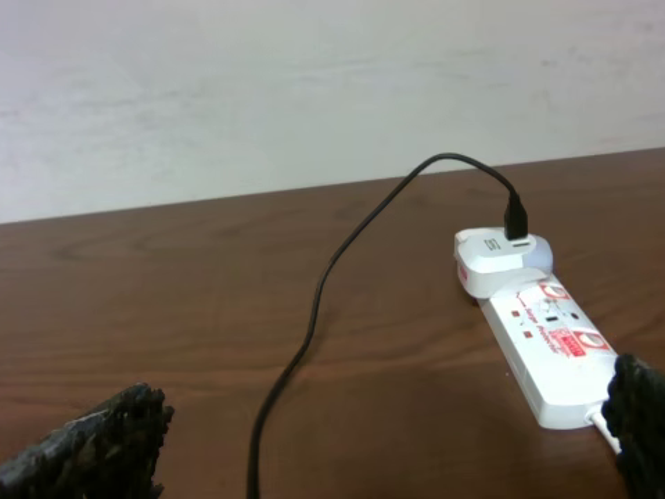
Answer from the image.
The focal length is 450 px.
Right now, the socket at (553, 340) is 9.3 inches from the gripper tips.
